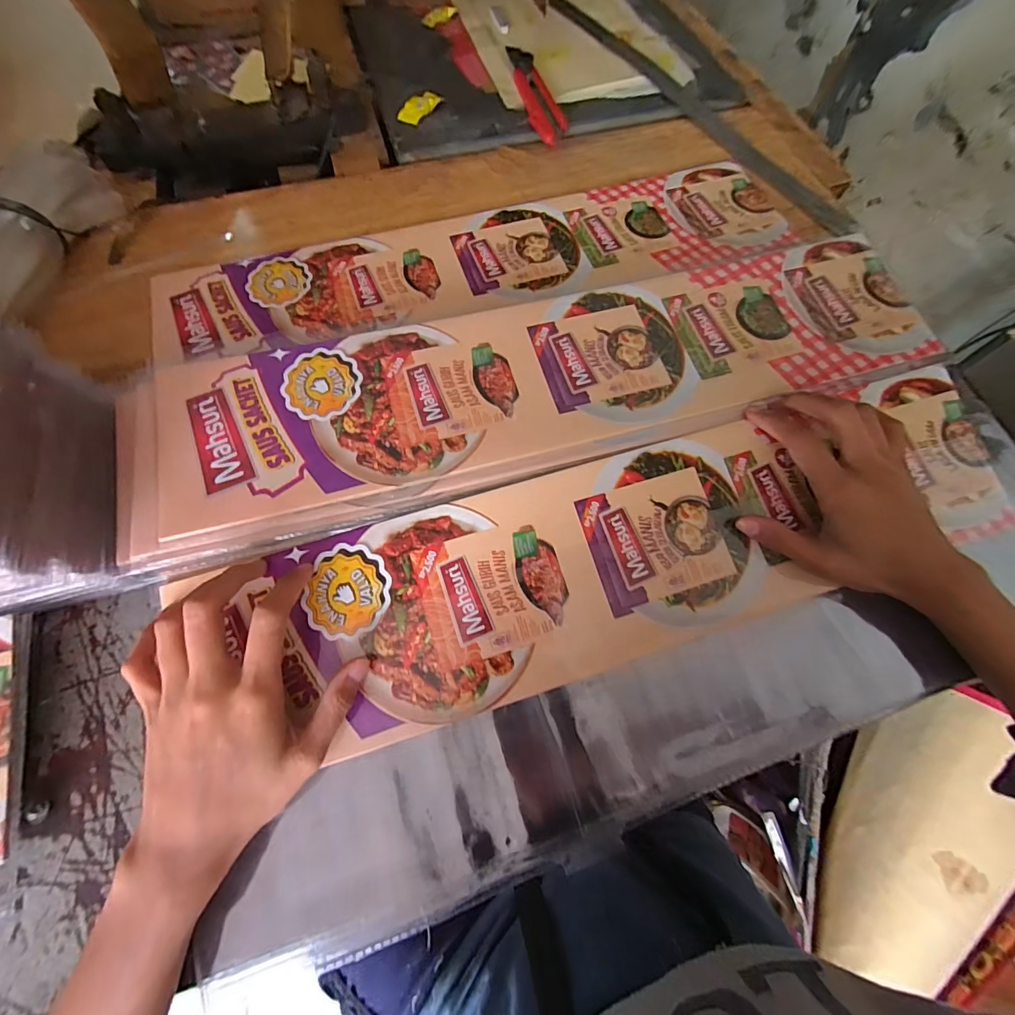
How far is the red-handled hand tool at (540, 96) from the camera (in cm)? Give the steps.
Opposite edges: (507, 47), (558, 140)
Physical size across the view ≈ 11.4 cm
Size in pixels = √((558 − 507)² + (140 − 47)²) = 106 px
Focal length ≈ 440 px
Depth = focal length × physical size / size in pixels = 440 × 11.4 / 106 = 47.3 cm
